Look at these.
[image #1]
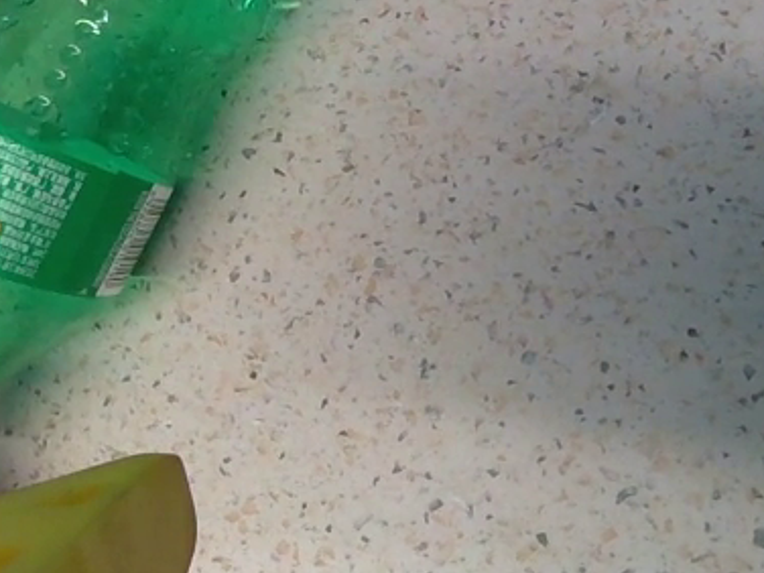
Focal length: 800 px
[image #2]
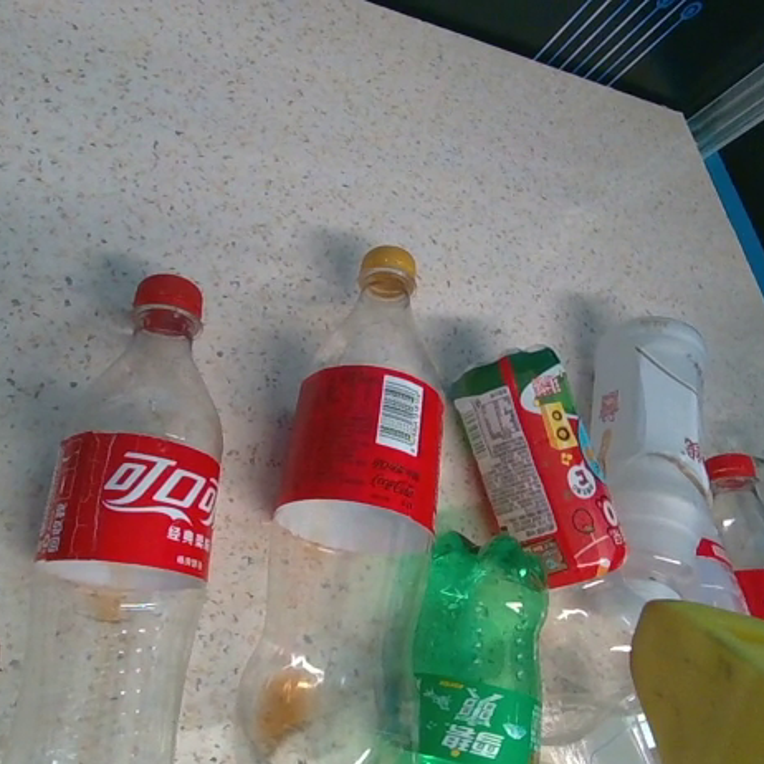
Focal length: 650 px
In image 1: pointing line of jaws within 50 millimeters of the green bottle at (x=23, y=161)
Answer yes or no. no
